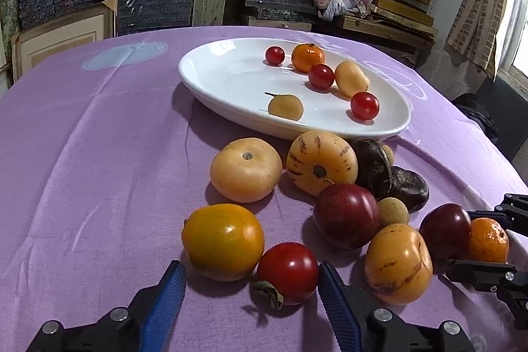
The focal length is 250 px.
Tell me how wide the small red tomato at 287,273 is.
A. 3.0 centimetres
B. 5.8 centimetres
A
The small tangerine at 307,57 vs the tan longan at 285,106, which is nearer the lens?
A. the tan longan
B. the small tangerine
A
